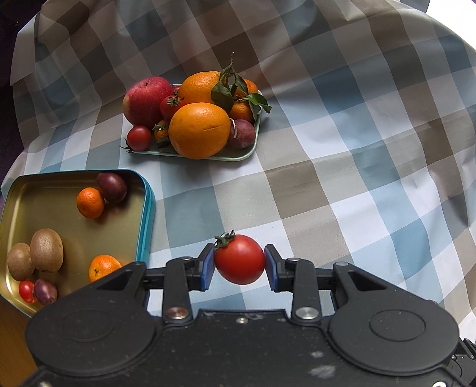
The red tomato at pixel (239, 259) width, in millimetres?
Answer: Probably around 31 mm.
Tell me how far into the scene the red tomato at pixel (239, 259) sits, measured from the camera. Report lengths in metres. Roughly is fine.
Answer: Somewhere near 0.13 m.
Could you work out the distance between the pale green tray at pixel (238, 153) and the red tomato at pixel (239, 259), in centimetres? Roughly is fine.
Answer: approx 17 cm
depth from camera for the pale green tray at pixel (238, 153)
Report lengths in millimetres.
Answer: The camera is 278 mm from the pale green tray at pixel (238, 153).
